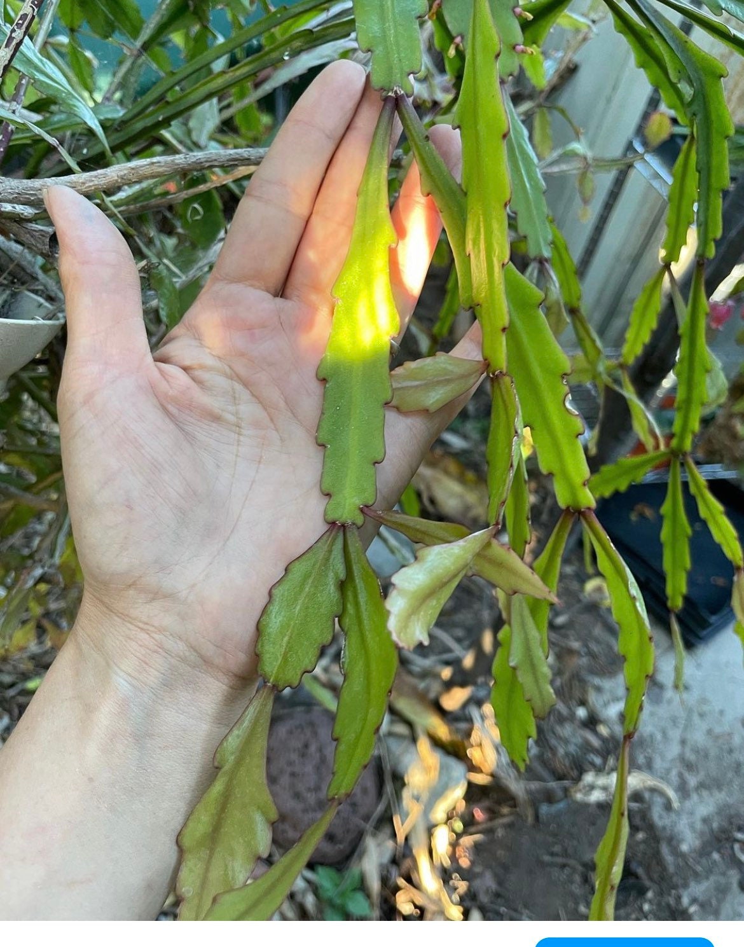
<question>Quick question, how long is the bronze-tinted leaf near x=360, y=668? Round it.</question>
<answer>0.07 m or so.</answer>
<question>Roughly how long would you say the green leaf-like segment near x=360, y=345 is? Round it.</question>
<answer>Estimated 0.12 m.</answer>
